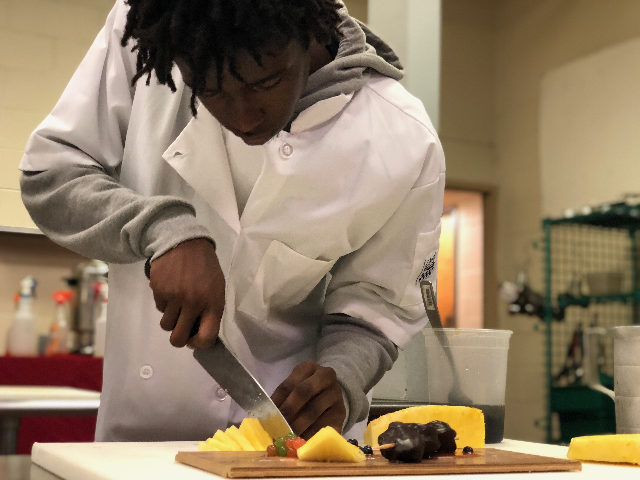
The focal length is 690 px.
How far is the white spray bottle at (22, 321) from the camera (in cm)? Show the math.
Edges: (24, 278), (23, 356)
True size ~ 34.2 cm
Size in the image = sqrt((24 - 23)**2 + (356 - 278)**2) = 78 px
Distance from the camera = focal length * true size / size in the image = 690 * 34.2 / 78 = 302.5 cm
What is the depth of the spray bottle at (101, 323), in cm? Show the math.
Edges: (100, 281), (100, 357)
True size ~ 33.0 cm
Size in the image = 357 - 281 = 76 px
Distance from the camera = focal length * true size / size in the image = 690 * 33.0 / 76 = 299.6 cm
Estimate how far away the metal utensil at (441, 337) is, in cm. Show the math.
Edges: (420, 281), (463, 404)
True size ~ 19.8 cm
Size in the image = sqrt((463 - 420)**2 + (404 - 281)**2) = 130 px
Distance from the camera = focal length * true size / size in the image = 690 * 19.8 / 130 = 105.1 cm
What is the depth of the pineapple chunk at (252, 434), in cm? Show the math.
Edges: (243, 420), (267, 446)
True size ~ 4.3 cm
Size in the image = sqrt((267 - 243)**2 + (446 - 420)**2) = 35 px
Distance from the camera = focal length * true size / size in the image = 690 * 4.3 / 35 = 84.8 cm
